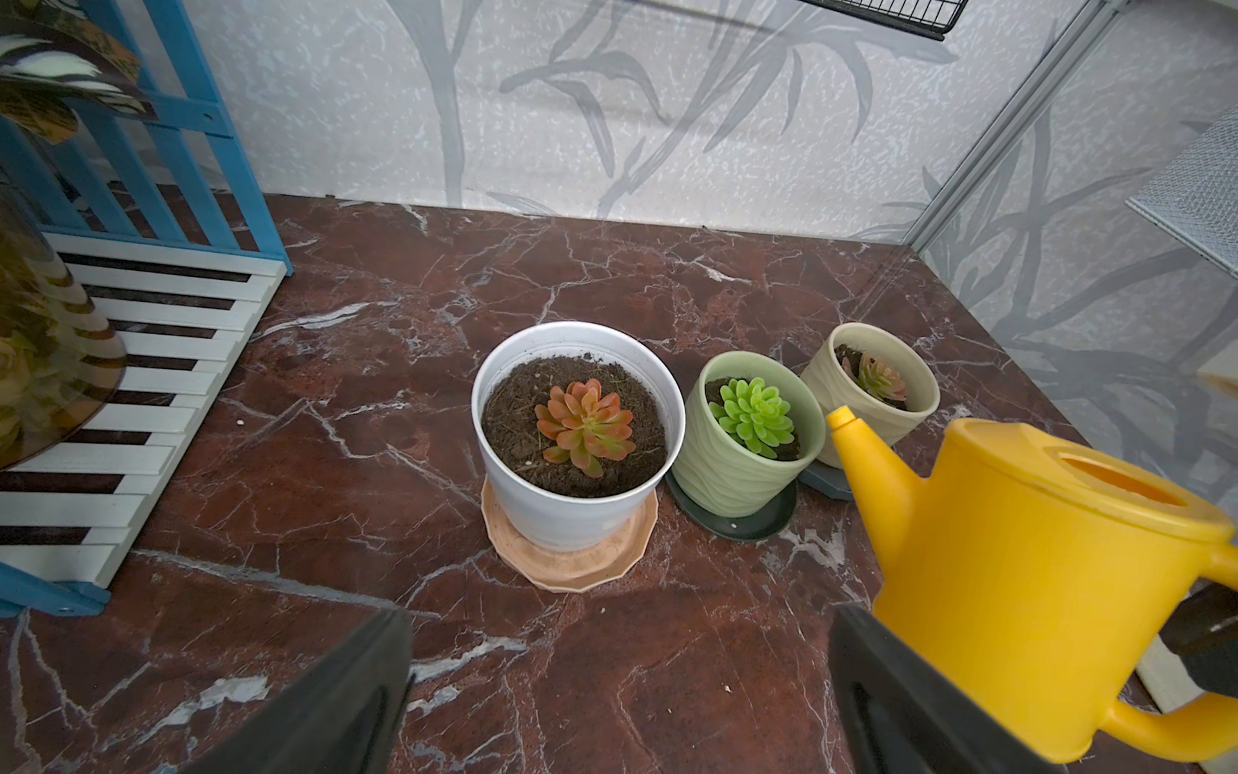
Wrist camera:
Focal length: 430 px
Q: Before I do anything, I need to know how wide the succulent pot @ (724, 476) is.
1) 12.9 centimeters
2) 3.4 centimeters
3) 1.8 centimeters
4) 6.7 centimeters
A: 1) 12.9 centimeters
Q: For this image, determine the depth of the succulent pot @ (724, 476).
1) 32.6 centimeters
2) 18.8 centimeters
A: 1) 32.6 centimeters
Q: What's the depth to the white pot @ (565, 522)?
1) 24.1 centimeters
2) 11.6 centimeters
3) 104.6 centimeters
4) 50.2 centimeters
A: 1) 24.1 centimeters
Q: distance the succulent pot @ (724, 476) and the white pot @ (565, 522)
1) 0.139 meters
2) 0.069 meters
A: 1) 0.139 meters
